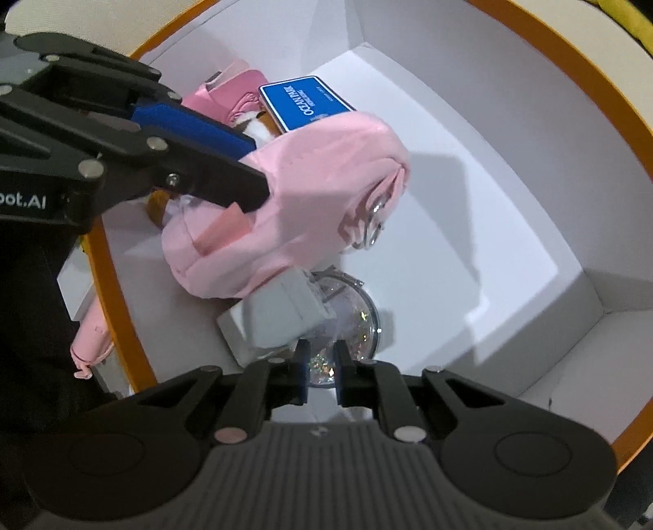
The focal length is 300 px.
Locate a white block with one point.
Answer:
(277, 316)

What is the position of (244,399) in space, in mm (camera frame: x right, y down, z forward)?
(-20, 30, 70)

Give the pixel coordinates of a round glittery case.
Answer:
(347, 326)

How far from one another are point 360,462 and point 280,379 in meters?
0.05

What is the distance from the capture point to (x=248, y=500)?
0.04 meters

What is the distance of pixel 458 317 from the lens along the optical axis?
0.686 ft

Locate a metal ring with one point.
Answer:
(374, 222)

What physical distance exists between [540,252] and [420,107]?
0.16m

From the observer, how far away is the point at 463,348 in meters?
0.21

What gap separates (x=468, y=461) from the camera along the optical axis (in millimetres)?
45

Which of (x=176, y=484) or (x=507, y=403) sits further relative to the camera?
(x=507, y=403)

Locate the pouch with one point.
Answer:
(309, 195)

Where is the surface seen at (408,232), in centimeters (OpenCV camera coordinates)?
(6.1, -3.5, 21.7)

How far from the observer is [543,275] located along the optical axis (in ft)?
0.66

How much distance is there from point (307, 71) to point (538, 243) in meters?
0.26

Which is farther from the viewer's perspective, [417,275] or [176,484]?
[417,275]

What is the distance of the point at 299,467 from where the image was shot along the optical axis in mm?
47

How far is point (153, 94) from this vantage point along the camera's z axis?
0.14m

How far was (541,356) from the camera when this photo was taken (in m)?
0.20

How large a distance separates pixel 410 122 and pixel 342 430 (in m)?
0.24

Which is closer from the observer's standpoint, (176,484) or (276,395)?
(176,484)
